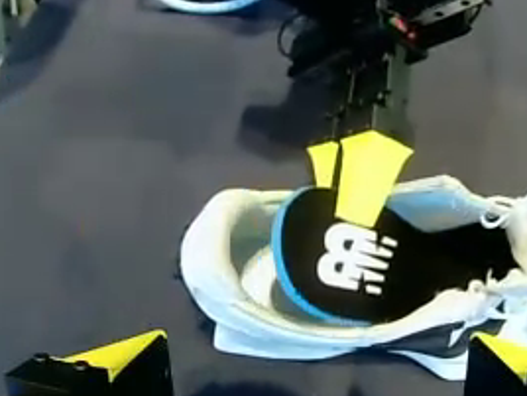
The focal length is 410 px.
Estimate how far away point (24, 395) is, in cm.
5.6
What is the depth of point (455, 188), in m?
0.184
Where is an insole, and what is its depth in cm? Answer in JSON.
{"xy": [347, 274], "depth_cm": 17.4}
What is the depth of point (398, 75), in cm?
18.1
